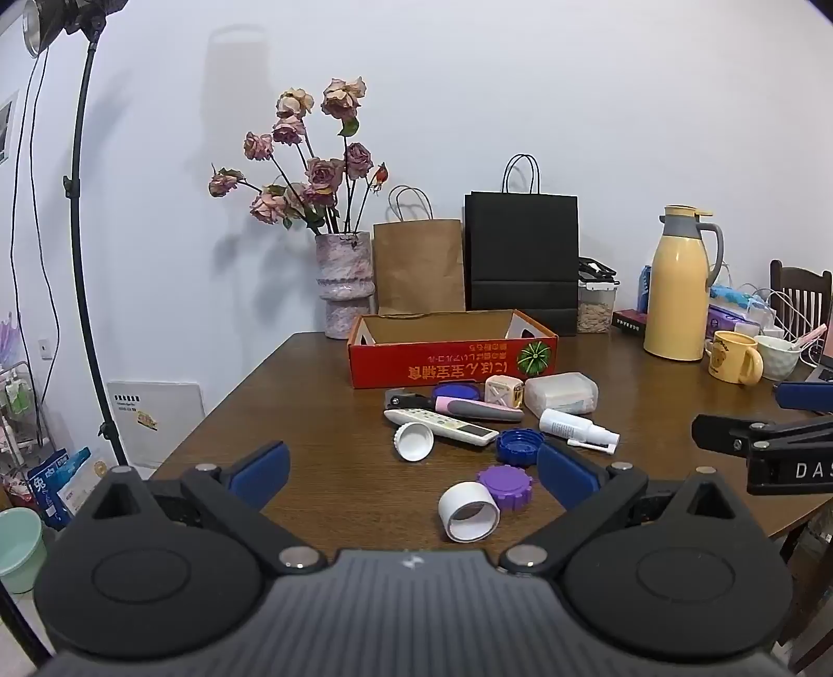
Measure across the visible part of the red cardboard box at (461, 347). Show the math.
True span ≈ 32.8 cm
Endpoints: (347, 353), (557, 343)
Apparent span = √((557 - 347)² + (353 - 343)²) = 210 px
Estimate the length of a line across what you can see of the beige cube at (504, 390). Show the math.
True span ≈ 5.2 cm
Endpoints: (484, 386), (522, 395)
Apparent span = √((522 - 484)² + (395 - 386)²) = 39 px
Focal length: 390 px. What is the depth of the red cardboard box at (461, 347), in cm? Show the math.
Distance = focal length × true span / apparent span = 390 × 32.8 / 210 = 60.9 cm
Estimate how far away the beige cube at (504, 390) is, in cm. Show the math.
Distance = focal length × true span / apparent span = 390 × 5.2 / 39 = 52.0 cm
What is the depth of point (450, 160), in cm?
86.6
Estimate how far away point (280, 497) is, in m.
0.337
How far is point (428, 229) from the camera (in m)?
0.863
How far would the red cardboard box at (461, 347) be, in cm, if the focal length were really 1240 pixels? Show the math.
Distance = focal length × true span / apparent span = 1240 × 32.8 / 210 = 193.7 cm
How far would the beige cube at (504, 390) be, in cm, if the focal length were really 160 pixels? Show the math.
Distance = focal length × true span / apparent span = 160 × 5.2 / 39 = 21.3 cm
